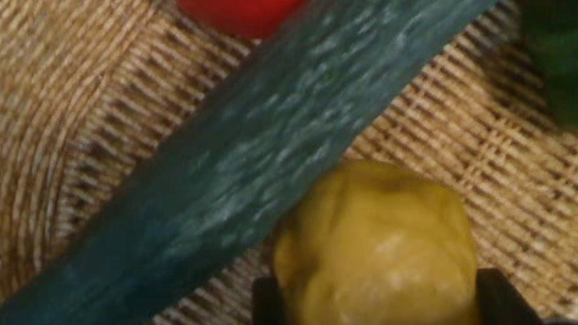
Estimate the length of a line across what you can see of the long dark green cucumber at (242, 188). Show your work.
Physical size ≈ 3.3 cm
Endpoints: (183, 128), (276, 222)
Size in pixels = √((276 − 183)² + (222 − 128)²) = 132 px
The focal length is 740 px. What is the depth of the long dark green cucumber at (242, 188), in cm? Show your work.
Distance = focal length × physical size ÷ size in pixels = 740 × 3.3 ÷ 132 = 18.5 cm
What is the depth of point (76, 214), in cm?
24.3
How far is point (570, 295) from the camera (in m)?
0.243
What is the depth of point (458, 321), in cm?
16.5
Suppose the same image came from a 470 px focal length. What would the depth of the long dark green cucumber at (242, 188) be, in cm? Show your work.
Distance = focal length × physical size ÷ size in pixels = 470 × 3.3 ÷ 132 = 11.8 cm
